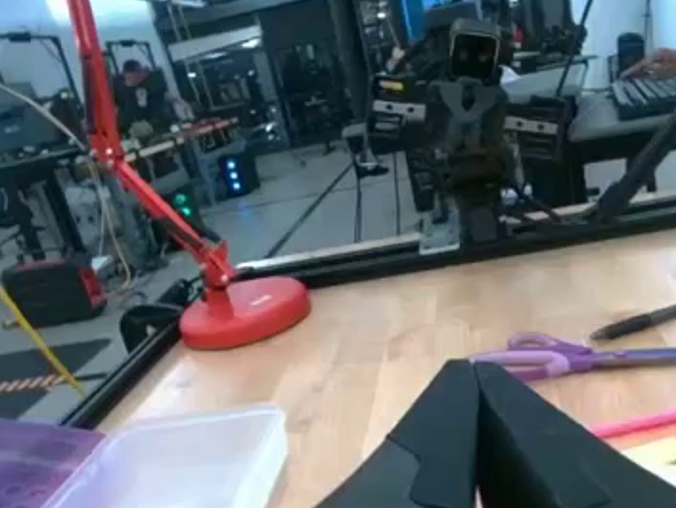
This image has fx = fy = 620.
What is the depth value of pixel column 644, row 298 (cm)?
It's about 53.6 cm away.
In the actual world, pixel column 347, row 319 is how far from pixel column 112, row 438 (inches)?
They're about 10.7 in apart.
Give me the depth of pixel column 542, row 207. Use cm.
Roughly 76.7 cm from the viewpoint.
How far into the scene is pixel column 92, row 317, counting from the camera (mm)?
Roughly 4026 mm.
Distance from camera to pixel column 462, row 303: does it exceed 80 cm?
No
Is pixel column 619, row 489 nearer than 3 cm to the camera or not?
No
